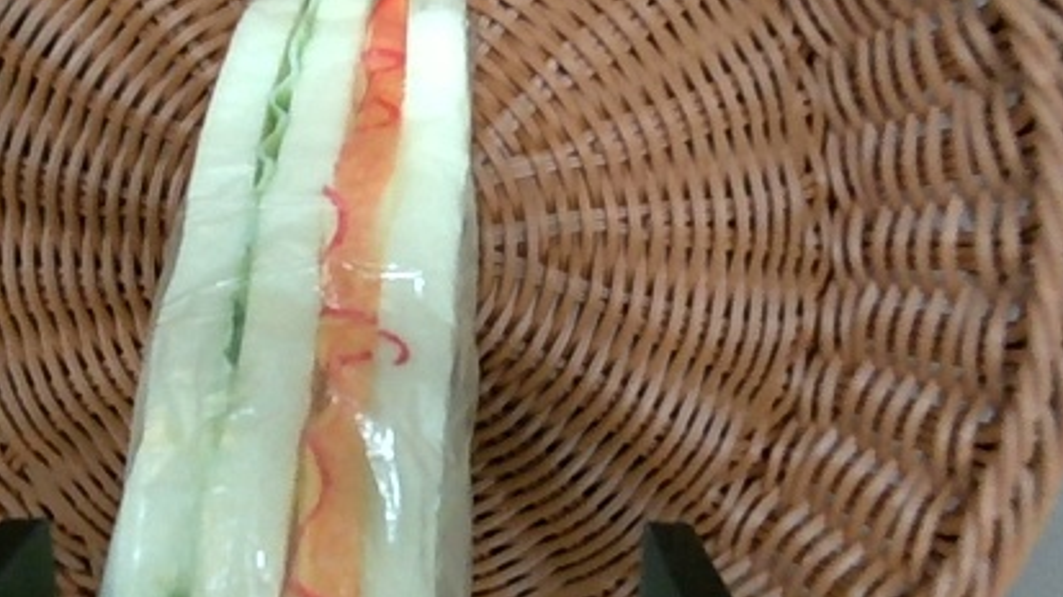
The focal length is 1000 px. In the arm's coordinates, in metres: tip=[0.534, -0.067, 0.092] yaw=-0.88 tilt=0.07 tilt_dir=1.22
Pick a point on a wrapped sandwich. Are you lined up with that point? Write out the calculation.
Wrapped sandwich: pixel (307, 413)
Where the gripper would land: (355, 538)
Gap right in the picture ≈ -0.005 m
Gap up in the picture ≈ 0.025 m
Picture right, in the arm's axes = (cos(yaw), sin(yaw)) = (cos(-0.88), sin(-0.88)) = (0.637, -0.771)
Picture up, in the arm's axes = (-sin(yaw), cos(yaw)) = (0.771, 0.637)
Move = gap right × picture right + gap up × picture up = -0.005 × (0.637, -0.771) + 0.025 × (0.771, 0.637) = (0.016, 0.020) m
New position = tip + move = (0.534, -0.067) + (0.016, 0.020) = (0.550, -0.047) m
Distance to move = √(0.016² + 0.020²) = 0.026 m
Lined up (within 0.02 m)? 0.026 ≥ 0.02, so no
